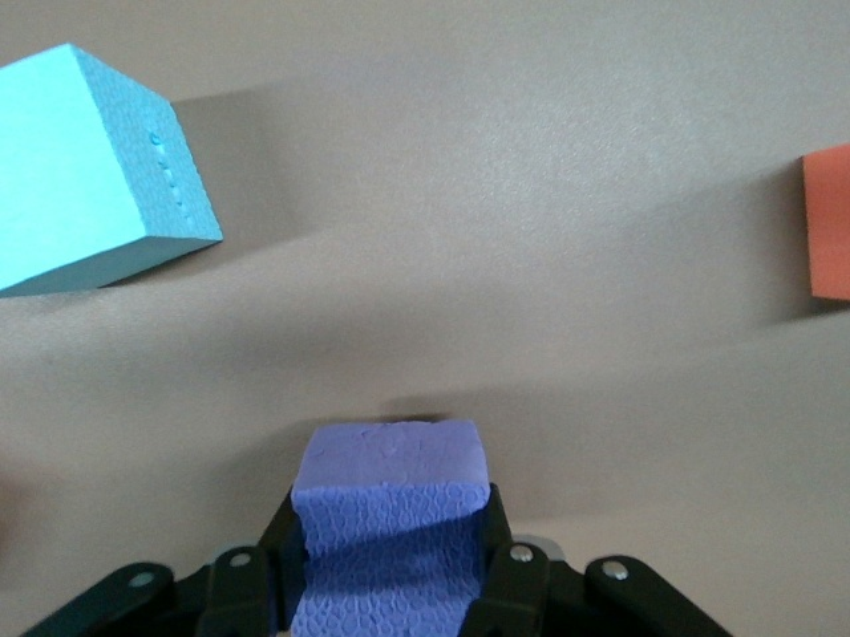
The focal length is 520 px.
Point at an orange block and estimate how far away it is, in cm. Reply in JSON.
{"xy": [825, 166], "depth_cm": 19.8}
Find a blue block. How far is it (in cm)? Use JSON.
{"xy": [104, 199], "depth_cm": 15.6}
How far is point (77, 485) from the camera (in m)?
0.223
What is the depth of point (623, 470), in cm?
22.5
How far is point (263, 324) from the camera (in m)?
0.216
